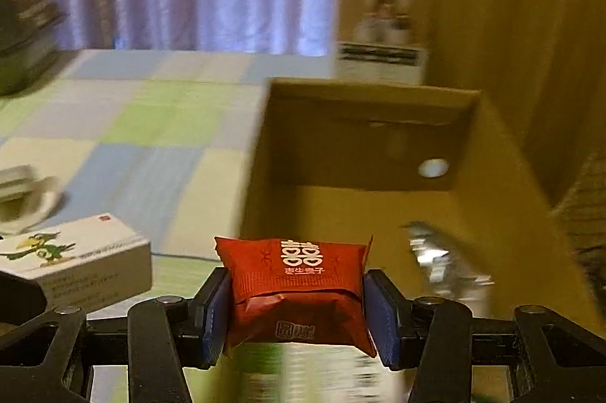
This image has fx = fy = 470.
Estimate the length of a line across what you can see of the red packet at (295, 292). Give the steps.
Actual size ~ 3.2 cm
Edge pixels: (294, 341), (297, 241)
Apparent size = sqrt((297 - 294)**2 + (341 - 241)**2) = 100 px
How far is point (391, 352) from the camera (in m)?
0.100
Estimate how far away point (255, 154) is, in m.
0.355
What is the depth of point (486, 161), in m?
0.413
